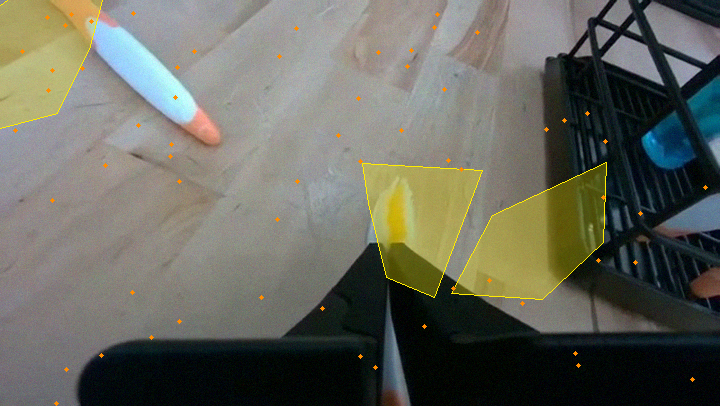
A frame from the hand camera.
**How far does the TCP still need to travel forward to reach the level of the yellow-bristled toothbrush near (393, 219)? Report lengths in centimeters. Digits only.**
2.2

